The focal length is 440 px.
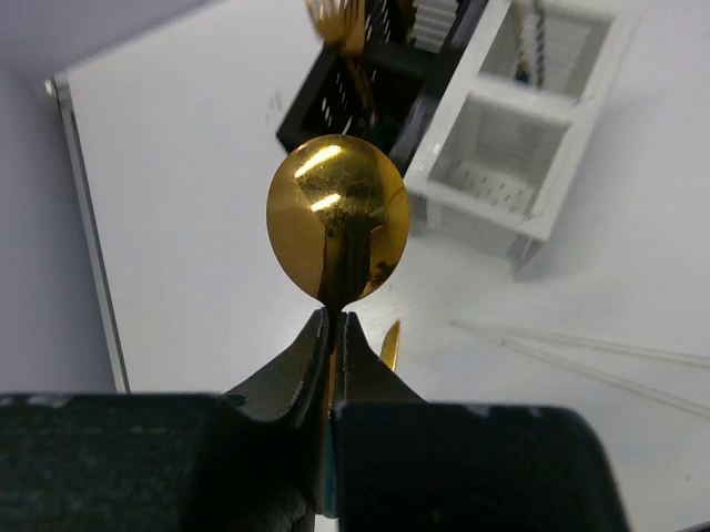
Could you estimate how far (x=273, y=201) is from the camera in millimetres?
124

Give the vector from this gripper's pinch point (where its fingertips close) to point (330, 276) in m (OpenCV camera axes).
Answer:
(-0.001, -0.015, -0.025)

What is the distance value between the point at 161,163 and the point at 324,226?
45.9 centimetres

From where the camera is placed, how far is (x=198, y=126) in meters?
0.510

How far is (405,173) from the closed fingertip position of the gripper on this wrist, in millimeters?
191

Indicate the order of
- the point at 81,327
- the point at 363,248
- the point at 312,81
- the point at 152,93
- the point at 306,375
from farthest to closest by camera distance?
the point at 152,93
the point at 81,327
the point at 312,81
the point at 363,248
the point at 306,375

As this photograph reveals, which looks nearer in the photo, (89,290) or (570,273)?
(570,273)

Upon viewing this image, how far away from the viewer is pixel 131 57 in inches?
21.76

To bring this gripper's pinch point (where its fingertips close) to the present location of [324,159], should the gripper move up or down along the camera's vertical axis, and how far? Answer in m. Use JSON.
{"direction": "up", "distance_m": 0.048}

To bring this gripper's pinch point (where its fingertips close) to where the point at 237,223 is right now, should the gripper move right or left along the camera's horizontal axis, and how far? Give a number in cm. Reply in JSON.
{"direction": "left", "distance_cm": 12.0}

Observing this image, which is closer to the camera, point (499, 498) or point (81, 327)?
point (499, 498)

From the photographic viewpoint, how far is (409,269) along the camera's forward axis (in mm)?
430

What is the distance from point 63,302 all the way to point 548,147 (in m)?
0.512

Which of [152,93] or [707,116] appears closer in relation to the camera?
[707,116]

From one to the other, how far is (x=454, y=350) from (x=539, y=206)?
168 mm

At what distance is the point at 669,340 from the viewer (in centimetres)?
37.6

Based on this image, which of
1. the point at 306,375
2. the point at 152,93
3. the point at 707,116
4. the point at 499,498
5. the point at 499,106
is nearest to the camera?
the point at 499,498

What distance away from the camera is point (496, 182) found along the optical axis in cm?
41.1

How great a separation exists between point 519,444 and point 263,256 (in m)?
0.442

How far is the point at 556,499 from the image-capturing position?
0.029m

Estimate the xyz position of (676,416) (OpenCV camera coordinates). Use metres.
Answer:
(0.273, 0.125, 0.362)

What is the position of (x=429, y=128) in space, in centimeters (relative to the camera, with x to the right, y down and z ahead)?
(5.6, -10.3, 31.7)

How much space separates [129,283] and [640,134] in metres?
0.555

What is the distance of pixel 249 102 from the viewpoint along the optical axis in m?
0.505

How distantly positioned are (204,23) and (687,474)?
2.268 ft

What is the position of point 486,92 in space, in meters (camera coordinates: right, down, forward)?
(0.098, -0.129, 0.316)

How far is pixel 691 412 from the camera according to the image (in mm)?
361
